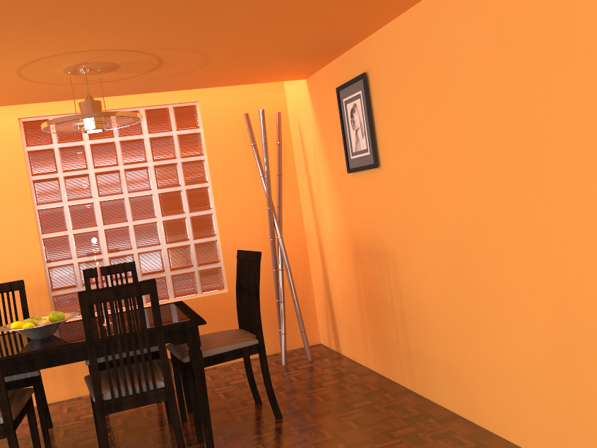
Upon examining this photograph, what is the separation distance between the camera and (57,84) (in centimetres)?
298

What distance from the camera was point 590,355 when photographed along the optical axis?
1.90 m

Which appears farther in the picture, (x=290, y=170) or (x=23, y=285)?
(x=290, y=170)

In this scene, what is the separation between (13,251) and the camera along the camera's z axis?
12.1 feet

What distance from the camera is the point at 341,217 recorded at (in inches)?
142

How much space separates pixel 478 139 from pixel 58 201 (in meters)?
2.59

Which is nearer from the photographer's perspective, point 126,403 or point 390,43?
point 126,403

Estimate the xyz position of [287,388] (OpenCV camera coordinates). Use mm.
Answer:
(-61, 896, 3379)

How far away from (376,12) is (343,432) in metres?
1.75

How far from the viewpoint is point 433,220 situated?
2.65 meters

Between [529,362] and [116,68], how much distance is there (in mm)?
2122

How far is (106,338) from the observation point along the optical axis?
248cm

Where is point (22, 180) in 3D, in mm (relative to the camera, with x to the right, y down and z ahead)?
(-1636, -258, 3701)

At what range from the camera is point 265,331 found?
13.7 feet

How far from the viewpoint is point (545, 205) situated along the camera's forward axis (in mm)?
1992

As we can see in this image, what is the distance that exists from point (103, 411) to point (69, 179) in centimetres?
190

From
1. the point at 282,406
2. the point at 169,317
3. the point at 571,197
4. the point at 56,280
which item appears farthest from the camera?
the point at 56,280

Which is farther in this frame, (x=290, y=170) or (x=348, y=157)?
(x=290, y=170)

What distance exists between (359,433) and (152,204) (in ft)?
6.70

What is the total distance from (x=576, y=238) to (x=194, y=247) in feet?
8.60

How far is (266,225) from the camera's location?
13.7 ft

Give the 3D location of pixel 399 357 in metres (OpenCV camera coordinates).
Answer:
(0.51, 0.67, 3.15)

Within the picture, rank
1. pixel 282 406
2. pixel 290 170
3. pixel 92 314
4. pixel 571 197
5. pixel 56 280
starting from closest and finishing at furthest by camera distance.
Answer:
pixel 571 197 → pixel 282 406 → pixel 92 314 → pixel 56 280 → pixel 290 170
